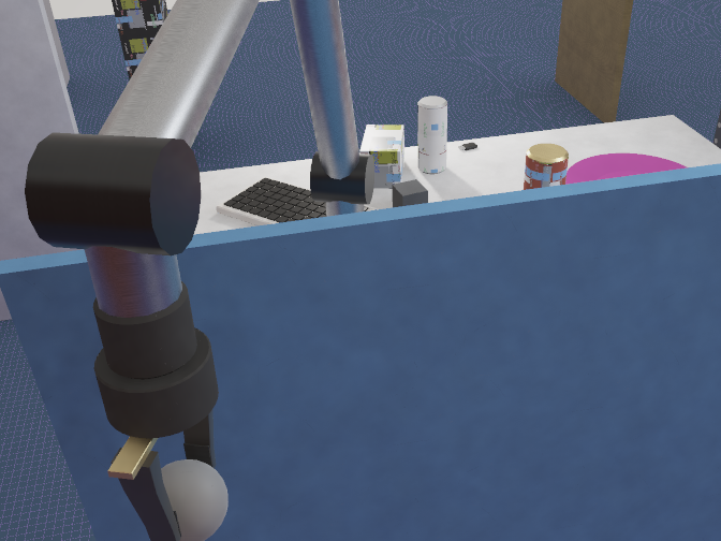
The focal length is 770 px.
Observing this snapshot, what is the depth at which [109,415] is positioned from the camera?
1.665ft

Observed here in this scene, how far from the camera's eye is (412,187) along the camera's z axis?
127.9cm

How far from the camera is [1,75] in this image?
200.7cm

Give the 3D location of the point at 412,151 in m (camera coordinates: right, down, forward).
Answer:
(0.102, -0.232, 1.498)

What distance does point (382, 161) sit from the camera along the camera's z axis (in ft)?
4.417

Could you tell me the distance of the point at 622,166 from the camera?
1.390 meters

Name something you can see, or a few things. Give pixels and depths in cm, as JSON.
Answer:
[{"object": "can", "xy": [432, 134], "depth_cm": 136.7}, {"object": "box", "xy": [385, 152], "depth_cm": 133.6}, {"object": "ball", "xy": [195, 497], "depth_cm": 56.1}, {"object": "block", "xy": [409, 193], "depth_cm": 126.1}]

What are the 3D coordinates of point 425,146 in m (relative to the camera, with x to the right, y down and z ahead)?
(0.118, -0.224, 1.384)

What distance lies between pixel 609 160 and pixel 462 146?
27.9 centimetres

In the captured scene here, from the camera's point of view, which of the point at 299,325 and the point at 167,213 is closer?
the point at 167,213

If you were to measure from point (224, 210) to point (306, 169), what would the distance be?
0.694ft

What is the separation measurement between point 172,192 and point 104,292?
0.250 feet

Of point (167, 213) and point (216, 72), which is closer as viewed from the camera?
point (167, 213)

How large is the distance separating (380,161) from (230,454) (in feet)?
2.394

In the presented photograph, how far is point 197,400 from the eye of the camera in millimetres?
506

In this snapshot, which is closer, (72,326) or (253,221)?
(72,326)

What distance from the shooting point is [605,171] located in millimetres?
1382

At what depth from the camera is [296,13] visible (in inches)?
32.35
